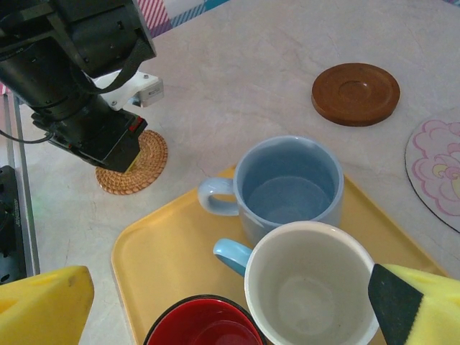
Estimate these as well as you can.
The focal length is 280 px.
Query: Suppose the blue cup @ (x=291, y=183) is pushed on its right side, camera view. Does it slide toward the red cup @ (x=205, y=324)?
Result: Yes
Query: Quick one, camera's view: which side of the blue cup @ (x=291, y=183) is farther from the gripper, right or left?
Result: Right
Query: Viewing this photo on a small screen that starts at the top and scrolls down, which of the red cup @ (x=205, y=324) or the light blue handle @ (x=234, y=255) comes into view last?
Result: The red cup
Query: Would a stick that only spans the distance from the camera to the blue cup @ (x=291, y=183) be long enough to touch the light blue handle @ (x=234, y=255) from the camera?
Result: Yes
